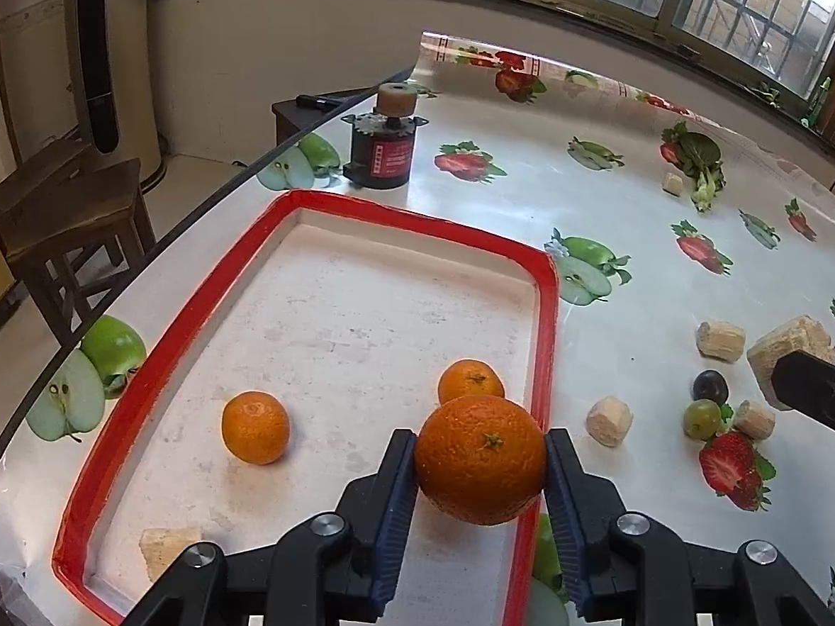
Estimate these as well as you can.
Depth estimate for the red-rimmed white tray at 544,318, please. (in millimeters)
278 mm

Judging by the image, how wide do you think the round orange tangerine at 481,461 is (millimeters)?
34 mm

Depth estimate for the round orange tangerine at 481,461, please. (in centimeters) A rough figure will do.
10 cm

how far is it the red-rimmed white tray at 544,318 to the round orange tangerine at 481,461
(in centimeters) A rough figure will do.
18 cm

